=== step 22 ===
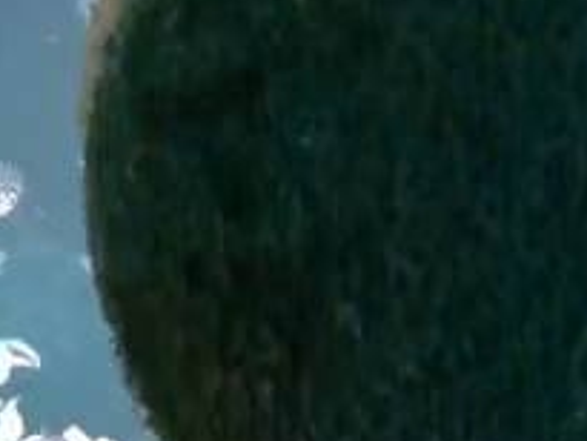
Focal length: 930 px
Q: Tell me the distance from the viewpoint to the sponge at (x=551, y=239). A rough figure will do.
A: about 7 cm
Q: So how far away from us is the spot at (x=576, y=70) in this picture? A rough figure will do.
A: about 6 cm
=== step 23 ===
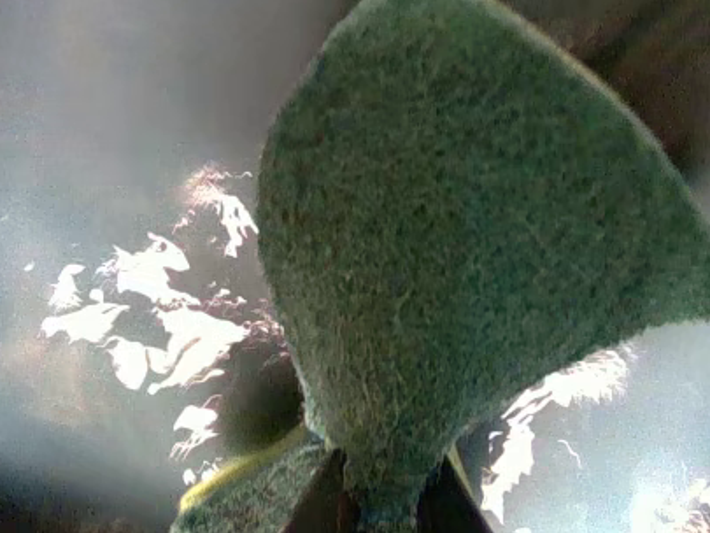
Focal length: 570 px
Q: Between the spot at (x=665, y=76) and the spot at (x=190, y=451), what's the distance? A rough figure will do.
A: about 12 cm
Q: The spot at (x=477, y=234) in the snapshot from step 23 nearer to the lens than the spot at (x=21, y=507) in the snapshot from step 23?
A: yes
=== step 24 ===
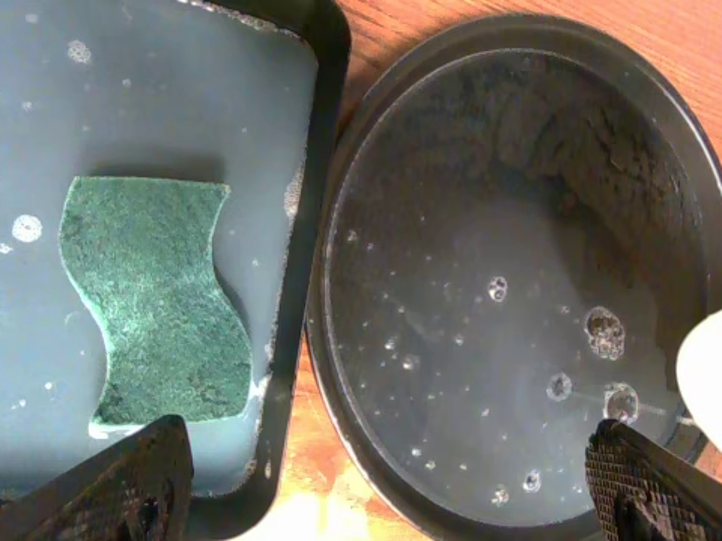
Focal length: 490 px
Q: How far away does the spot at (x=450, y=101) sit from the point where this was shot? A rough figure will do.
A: about 31 cm
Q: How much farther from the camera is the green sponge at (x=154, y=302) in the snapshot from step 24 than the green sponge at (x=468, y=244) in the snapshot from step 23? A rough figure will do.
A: 17 cm
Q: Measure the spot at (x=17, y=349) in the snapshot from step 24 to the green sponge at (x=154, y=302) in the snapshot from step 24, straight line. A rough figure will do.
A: about 6 cm
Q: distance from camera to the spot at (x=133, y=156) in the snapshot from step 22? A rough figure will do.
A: about 7 cm
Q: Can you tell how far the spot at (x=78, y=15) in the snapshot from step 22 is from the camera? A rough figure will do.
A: about 24 cm
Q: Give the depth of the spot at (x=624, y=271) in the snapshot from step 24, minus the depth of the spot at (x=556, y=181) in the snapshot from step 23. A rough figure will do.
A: 28 cm
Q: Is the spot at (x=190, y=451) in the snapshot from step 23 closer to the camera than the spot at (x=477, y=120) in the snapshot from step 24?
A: yes
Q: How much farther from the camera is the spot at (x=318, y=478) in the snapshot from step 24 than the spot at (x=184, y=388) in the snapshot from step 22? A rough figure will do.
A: 21 cm
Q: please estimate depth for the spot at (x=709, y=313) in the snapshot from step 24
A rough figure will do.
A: about 39 cm
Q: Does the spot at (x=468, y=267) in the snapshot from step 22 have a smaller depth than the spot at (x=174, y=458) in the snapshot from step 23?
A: yes
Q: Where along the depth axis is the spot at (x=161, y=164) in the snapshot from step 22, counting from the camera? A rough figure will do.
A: about 7 cm
